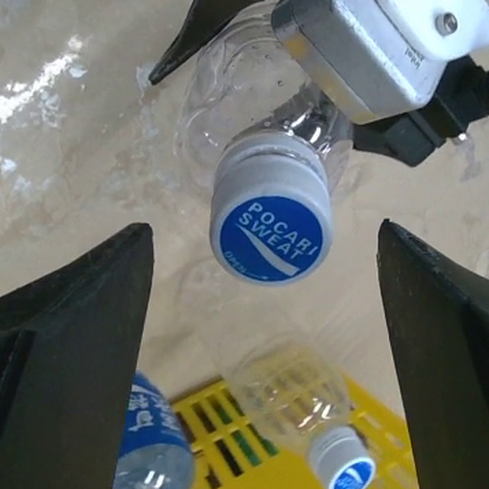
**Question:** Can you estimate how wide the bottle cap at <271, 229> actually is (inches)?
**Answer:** It's about 1.1 inches across.

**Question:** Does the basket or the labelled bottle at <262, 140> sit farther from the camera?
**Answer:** The basket lies farther out.

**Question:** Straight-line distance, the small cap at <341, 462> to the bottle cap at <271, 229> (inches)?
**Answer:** It's about 8.4 inches.

